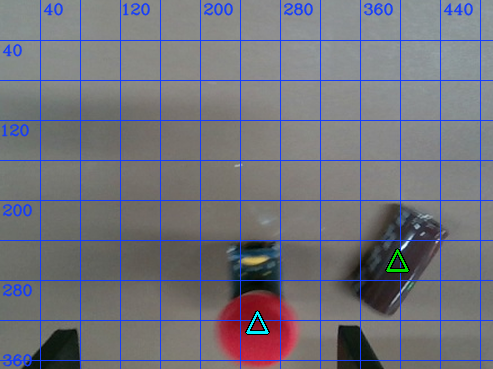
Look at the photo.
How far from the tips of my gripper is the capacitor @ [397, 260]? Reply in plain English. It measures 135 mm.
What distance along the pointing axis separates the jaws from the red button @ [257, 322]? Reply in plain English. 39 mm forward.
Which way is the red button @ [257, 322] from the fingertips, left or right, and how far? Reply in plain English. Should be 19 mm right.
